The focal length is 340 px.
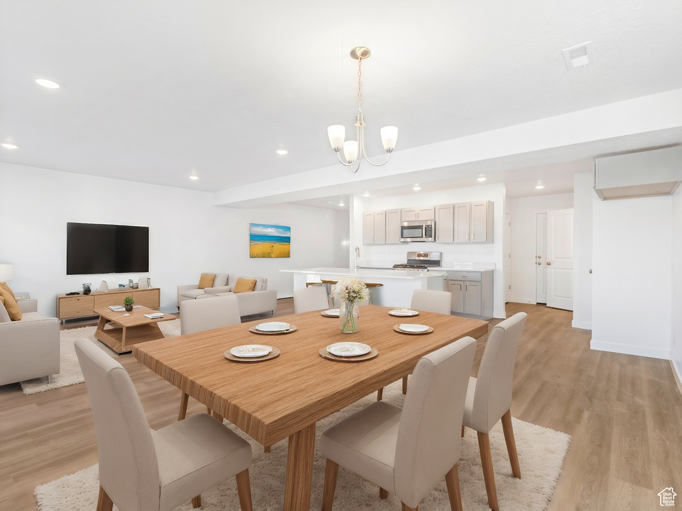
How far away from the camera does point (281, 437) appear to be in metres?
1.02

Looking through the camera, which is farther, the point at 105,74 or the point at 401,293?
the point at 401,293

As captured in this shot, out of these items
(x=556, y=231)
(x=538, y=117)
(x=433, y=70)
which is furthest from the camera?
(x=556, y=231)

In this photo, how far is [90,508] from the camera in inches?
62.4

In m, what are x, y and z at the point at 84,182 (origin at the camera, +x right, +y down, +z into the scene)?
(-4.36, -1.25, 5.74)

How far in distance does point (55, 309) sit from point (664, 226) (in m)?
8.52

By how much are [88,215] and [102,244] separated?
53cm

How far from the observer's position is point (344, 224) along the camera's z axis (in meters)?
10.3

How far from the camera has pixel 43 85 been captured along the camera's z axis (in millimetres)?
2617

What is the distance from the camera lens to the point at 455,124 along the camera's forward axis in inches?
133

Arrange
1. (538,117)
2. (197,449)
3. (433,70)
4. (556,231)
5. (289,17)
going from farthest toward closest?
(556,231), (538,117), (433,70), (289,17), (197,449)

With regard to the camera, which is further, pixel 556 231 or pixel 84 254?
pixel 556 231

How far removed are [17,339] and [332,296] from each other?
2913mm

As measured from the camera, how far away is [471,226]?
637 centimetres

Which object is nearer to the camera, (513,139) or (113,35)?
(113,35)

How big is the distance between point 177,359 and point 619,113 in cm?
379

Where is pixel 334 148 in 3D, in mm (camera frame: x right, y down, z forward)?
(-48, -743, 2355)

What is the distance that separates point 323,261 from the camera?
9.64 metres

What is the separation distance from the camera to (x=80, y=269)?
226 inches

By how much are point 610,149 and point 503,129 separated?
1015 mm

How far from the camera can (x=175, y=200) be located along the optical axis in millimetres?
6836

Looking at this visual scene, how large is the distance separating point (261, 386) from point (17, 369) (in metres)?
3.03

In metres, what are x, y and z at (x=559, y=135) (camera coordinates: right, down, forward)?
(2.03, -1.11, 3.14)
